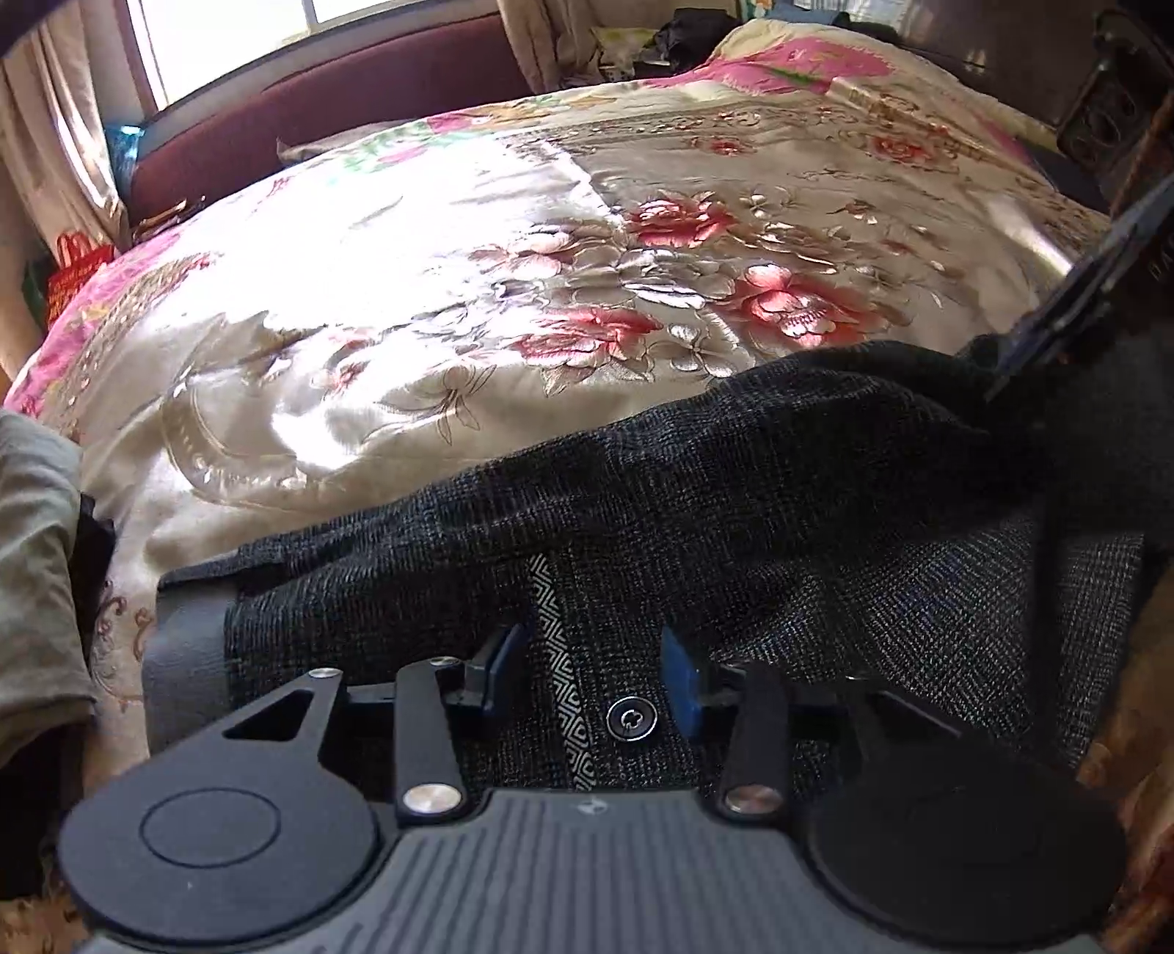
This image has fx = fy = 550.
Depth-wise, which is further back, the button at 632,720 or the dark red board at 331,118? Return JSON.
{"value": "dark red board"}
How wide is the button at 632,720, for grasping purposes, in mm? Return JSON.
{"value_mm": 14}
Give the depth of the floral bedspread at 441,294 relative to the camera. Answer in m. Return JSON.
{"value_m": 0.336}
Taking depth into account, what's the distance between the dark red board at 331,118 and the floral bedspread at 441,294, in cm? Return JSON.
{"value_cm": 188.0}
